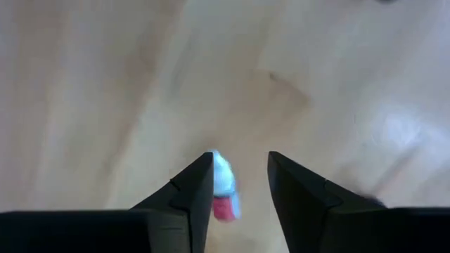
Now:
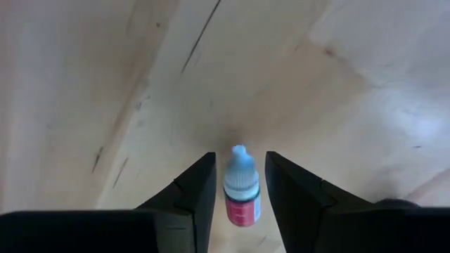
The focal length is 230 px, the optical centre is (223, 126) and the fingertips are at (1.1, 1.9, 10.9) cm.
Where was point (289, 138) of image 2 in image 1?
[253, 142]
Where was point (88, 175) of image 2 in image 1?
[99, 175]
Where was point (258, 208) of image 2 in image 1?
[236, 203]
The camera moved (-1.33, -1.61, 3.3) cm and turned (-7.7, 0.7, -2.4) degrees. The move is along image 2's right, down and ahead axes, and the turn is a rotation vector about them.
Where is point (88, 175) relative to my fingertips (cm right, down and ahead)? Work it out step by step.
In image 1: (99, 175)
Lens distortion: small
With the camera's turn undone = (99, 175) rotated by (7.7, -0.7, 2.4) degrees = (96, 138)
Parallax in y = 138 - 175 = -37 px
Pixels from centre = 138 - 126 = 12 px
Depth = (focal length * move down - pixels from centre * move ahead) / parallax = (230 * (-1.61) - 12 * 3.3) / (-37) = (-370.3 - 39.6) / (-37) = -409.9 / (-37) = 11.1 cm
Right of the camera = (x - centre x) * depth / focal length = (88 - 223) * 11.1 / 230 = -6.5 cm
Down from the camera = (y - centre y) * depth / focal length = (175 - 126) * 11.1 / 230 = 2.4 cm
From the fingertips = (right, down, depth) - fingertips = (-6.5, 2.4, 11.1) - (1.1, 1.9, 10.9) = (-7.6, 0.5, 0.2) cm
Between the fingers? no
